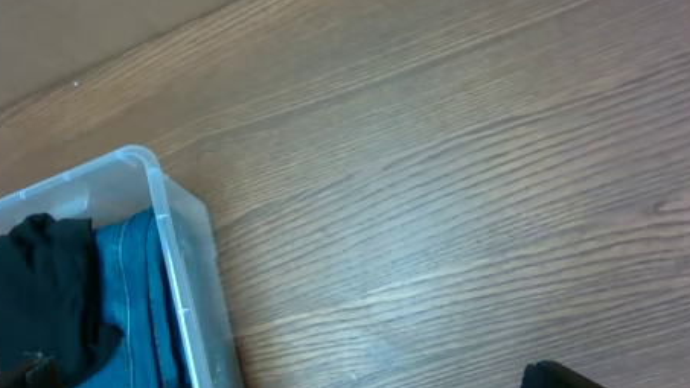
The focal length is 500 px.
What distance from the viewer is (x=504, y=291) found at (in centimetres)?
46.6

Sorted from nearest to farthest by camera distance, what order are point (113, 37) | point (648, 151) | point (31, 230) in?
point (31, 230) → point (648, 151) → point (113, 37)

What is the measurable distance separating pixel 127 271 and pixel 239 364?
5.81 inches

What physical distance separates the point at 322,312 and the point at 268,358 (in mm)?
72

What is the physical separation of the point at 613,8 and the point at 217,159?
16.76 inches

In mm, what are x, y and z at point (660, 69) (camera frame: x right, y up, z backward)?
(286, 114, -487)

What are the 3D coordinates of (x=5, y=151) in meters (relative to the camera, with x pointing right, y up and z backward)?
(-0.451, 0.057, -0.608)

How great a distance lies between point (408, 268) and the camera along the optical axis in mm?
485

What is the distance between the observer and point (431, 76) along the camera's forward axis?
1.721 ft

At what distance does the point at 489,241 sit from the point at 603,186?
0.110m

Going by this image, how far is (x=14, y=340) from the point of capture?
1.417 feet

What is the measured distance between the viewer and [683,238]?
452 mm

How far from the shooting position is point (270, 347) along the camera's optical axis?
1.610 ft

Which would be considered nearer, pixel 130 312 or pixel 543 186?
pixel 130 312

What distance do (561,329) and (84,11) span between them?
586 millimetres

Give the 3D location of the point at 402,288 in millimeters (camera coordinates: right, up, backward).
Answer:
(54, -91, -482)

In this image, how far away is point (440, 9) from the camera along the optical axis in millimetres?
539

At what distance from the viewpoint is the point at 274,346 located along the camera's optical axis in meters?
0.491

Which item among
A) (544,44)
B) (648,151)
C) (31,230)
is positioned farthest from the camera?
(544,44)

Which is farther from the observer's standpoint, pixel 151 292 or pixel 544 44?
pixel 544 44

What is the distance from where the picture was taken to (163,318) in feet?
1.435

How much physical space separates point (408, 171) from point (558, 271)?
0.163m

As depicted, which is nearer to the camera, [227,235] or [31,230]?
[31,230]
